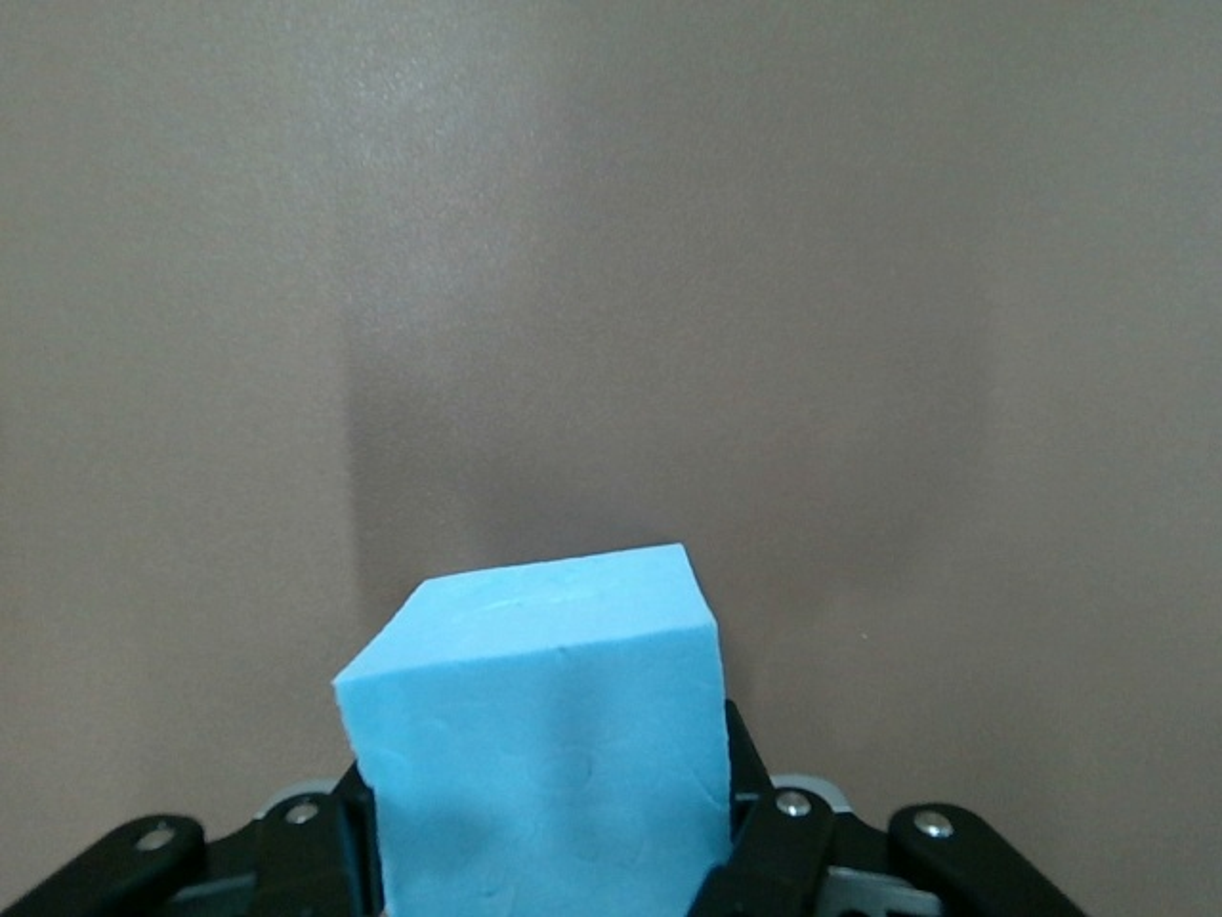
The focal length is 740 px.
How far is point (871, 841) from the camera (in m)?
0.11
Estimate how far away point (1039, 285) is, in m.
0.17
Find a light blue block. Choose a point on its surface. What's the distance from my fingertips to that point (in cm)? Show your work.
Where the fingertips would meet: pixel (566, 730), depth ≈ 16.4 cm
Light blue block: pixel (531, 711), depth ≈ 11.2 cm
Ahead = object depth − fingertip depth = 11.2 − 16.4 = -5.2 cm
Right of the fingertips ≈ -0.2 cm
Down from the fingertips ≈ -2.2 cm
Total distance = √(ahead² + right² + down²) = √((-5.2)² + (-0.2)² + (-2.2)²) = 5.6 cm
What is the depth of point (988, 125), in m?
0.17
